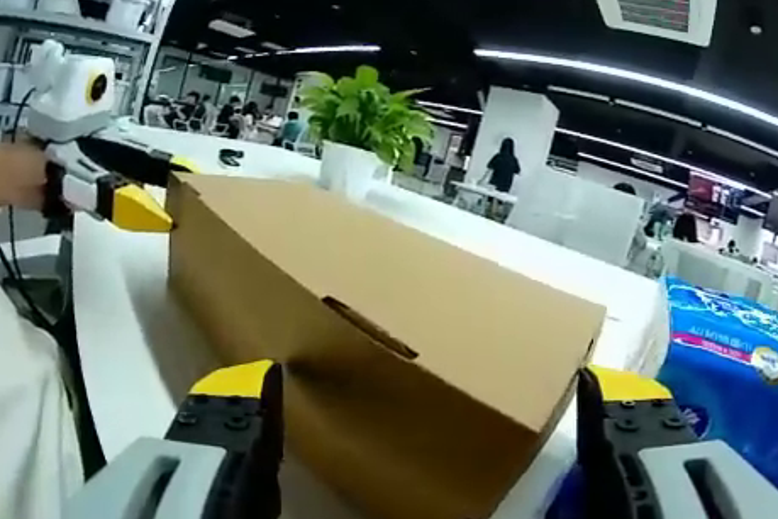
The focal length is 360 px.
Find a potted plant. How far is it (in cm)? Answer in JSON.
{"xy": [365, 124], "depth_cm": 83.9}
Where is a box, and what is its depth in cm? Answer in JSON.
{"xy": [433, 362], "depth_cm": 9.3}
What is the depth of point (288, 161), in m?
1.301
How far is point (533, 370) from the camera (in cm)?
9.8
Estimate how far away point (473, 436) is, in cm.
7.9
